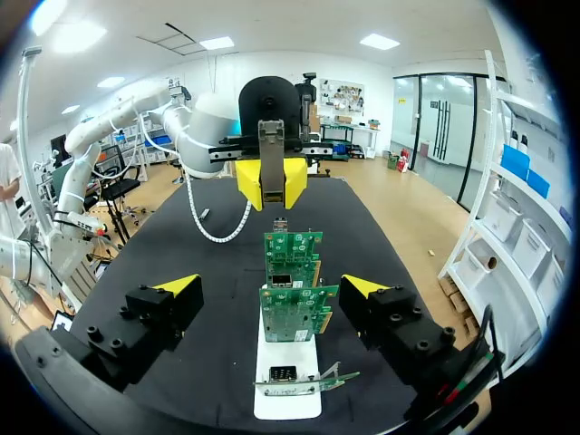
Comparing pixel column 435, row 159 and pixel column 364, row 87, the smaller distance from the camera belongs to pixel column 435, row 159.
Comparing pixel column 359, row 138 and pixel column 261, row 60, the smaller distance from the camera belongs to pixel column 261, row 60.
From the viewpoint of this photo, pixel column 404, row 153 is 3.3 m away.
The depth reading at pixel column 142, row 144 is 3.4 m.
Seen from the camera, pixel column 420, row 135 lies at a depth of 3.1 m.
